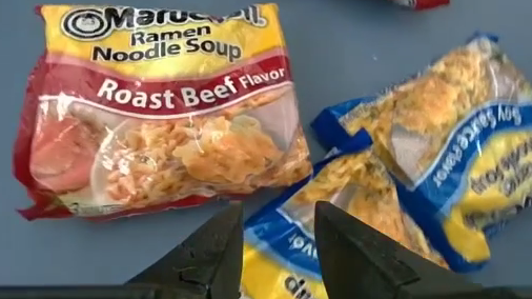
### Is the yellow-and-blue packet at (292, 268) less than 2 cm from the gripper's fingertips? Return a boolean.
false

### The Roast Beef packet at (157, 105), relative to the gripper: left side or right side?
left

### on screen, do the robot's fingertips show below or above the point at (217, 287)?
above

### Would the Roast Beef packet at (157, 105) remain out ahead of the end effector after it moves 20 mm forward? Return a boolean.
true

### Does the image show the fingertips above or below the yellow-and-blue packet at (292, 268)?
above

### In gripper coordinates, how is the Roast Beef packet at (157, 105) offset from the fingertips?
4.9 cm to the left, 2.6 cm up, 4.4 cm forward

